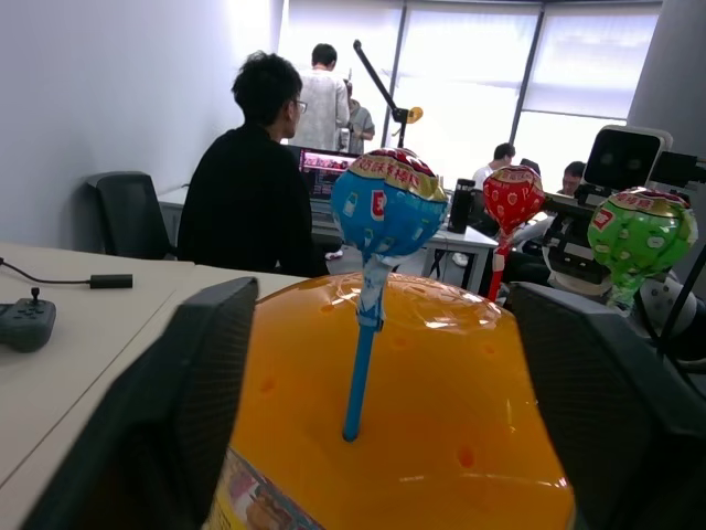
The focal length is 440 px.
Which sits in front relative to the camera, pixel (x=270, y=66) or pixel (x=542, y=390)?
That would be pixel (x=542, y=390).
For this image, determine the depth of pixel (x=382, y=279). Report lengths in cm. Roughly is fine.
It's roughly 14 centimetres from the lens.
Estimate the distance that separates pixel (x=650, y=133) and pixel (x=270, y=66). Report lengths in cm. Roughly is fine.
Close to 100 centimetres.
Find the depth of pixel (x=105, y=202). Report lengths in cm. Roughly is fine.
Looks like 121 centimetres.
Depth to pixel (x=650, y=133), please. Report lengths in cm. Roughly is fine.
It's 30 centimetres away.
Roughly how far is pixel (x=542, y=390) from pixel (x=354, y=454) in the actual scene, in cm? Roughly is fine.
~6 centimetres
